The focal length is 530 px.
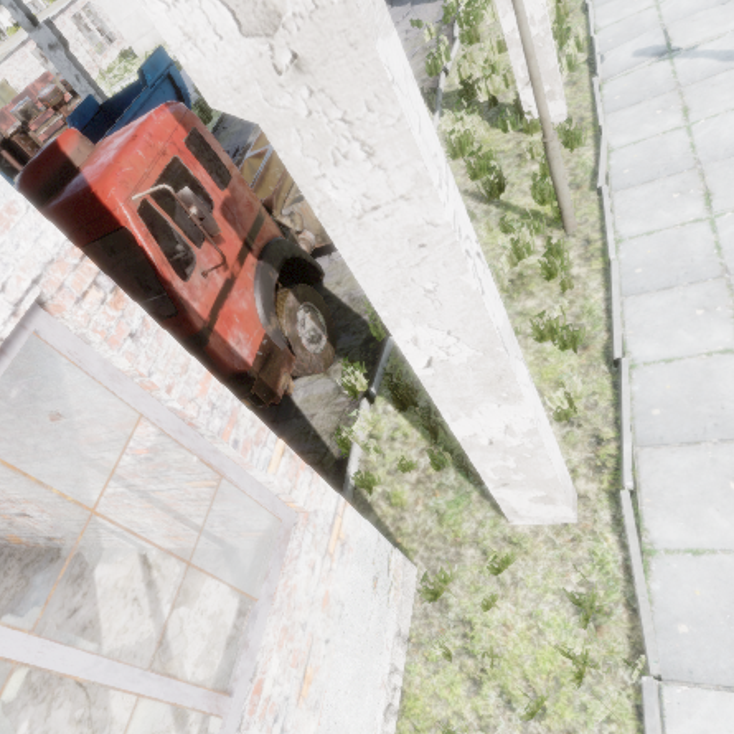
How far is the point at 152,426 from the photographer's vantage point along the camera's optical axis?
3121 mm

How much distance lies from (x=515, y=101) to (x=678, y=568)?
8.09 m

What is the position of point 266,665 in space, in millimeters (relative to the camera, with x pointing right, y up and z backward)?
(-625, -1854, -3072)

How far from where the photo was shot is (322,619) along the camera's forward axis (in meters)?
3.61

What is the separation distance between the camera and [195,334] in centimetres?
548

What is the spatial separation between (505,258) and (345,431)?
315 centimetres

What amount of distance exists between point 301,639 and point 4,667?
13.3 feet

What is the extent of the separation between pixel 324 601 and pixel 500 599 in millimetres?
1785

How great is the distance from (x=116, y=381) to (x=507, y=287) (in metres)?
5.40

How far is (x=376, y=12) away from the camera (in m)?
2.15

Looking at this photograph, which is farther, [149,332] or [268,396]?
[268,396]

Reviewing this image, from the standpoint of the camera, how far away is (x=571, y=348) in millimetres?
6006

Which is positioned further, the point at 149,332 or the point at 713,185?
the point at 713,185

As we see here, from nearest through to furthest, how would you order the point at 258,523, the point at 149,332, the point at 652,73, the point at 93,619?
the point at 149,332 < the point at 258,523 < the point at 93,619 < the point at 652,73

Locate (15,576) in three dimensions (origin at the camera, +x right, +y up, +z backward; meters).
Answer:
(-4.28, -2.56, -6.10)

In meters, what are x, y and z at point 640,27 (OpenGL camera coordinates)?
(4.66, 5.72, -9.81)

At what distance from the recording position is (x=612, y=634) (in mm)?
3980

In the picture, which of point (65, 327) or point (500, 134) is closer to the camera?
point (65, 327)

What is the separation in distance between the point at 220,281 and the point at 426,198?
3888 mm

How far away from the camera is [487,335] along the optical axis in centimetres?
310

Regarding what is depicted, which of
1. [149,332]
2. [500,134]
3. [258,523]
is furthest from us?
[500,134]

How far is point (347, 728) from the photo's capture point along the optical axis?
363 centimetres

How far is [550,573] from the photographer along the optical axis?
4.50 metres
